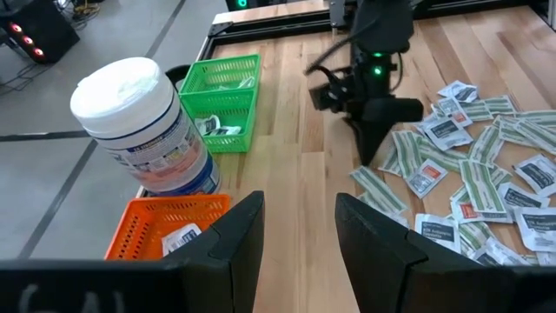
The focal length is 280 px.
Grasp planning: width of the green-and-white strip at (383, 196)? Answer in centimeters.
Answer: It's about 3.2 centimeters across.
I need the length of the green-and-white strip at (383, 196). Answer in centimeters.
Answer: I make the green-and-white strip at (383, 196) about 8.8 centimeters.
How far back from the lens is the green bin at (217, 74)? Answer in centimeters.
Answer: Close to 64.0 centimeters.
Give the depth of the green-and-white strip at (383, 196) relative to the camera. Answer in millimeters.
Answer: 405 millimeters from the camera.
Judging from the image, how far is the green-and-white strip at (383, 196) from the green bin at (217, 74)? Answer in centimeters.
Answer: The distance is about 44.9 centimeters.
